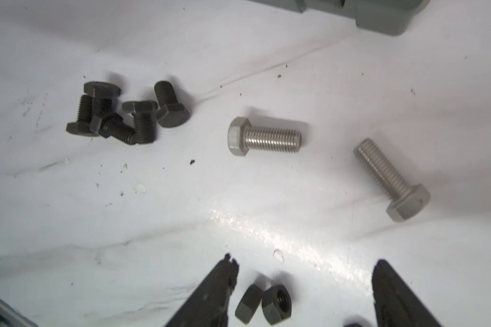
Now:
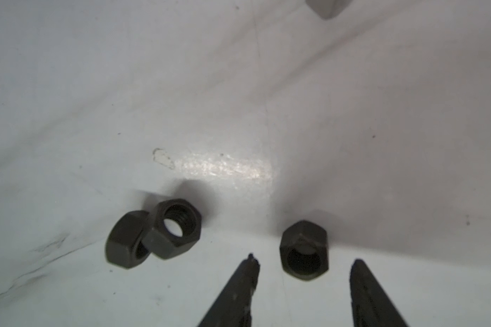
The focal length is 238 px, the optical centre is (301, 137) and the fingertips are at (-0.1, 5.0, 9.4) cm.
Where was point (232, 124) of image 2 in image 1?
[327, 249]
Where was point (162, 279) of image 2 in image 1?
out of view
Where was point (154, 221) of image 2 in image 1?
[273, 298]
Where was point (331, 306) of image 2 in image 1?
out of view
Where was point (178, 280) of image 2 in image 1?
out of view
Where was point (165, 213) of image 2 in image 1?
[277, 294]
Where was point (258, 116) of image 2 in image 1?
[343, 249]
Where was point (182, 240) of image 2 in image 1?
[284, 315]
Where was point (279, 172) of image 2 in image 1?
[348, 286]
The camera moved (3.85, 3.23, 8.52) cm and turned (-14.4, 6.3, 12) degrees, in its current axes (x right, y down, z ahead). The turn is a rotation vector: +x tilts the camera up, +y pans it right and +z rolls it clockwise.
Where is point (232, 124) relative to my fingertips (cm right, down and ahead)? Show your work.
Same point in image 1: (327, 249)
Lens distortion: small
Corrected for the turn = (327, 249) rotated by (14.4, -6.3, -12) degrees = (315, 178)
Disparity in x = 315 - 232 = 83 px
Pixels from centre = 315 - 301 = 14 px
Depth = (focal length * move right - pixels from centre * move ahead) / disparity = (238 * 3.85 - 14 * 8.52) / 83 = (916.3 - 119.28) / 83 = 797.02 / 83 = 9.6 cm
Right of the camera = (x - centre x) * depth / focal length = (232 - 301) * 9.6 / 238 = -2.8 cm
Down from the camera = (y - centre y) * depth / focal length = (124 - 137) * 9.6 / 238 = -0.5 cm
Offset = (right, down, depth) - fingertips = (-2.8, -0.5, 9.6) - (-0.1, 5.0, 9.4) = (-2.7, -5.5, 0.2) cm
Between the fingers? no
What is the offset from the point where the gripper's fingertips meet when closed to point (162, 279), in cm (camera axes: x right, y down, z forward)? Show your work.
Same point in image 1: out of view, so can't triangulate
Depth by eye ≈ 13.0 cm
Right of the camera ≈ -7.6 cm
Down from the camera ≈ 7.3 cm
Offset = (right, down, depth) - fingertips = (-7.6, 7.3, 13.0) - (-0.1, 5.0, 9.4) = (-7.5, 2.3, 3.6) cm
Between the fingers? no
